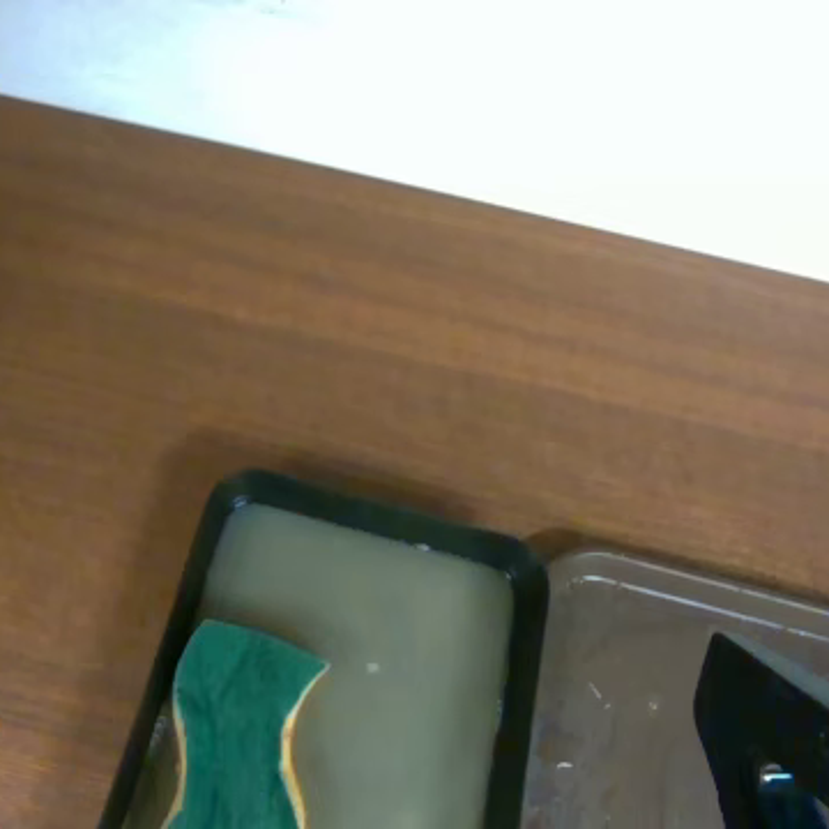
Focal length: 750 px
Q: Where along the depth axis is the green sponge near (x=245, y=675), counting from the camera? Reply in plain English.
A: The z-distance from the camera to the green sponge near (x=245, y=675) is 371 millimetres.
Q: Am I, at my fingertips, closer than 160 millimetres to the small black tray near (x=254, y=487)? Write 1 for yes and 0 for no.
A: 0
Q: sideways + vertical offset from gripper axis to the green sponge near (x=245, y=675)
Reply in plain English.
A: The sideways and vertical offset from the gripper's axis to the green sponge near (x=245, y=675) is 45 millimetres left and 207 millimetres down.
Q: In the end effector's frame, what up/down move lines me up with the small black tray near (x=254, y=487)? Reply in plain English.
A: The TCP, moving up or down in the gripper's frame to center on the small black tray near (x=254, y=487), needs to go 154 millimetres down.
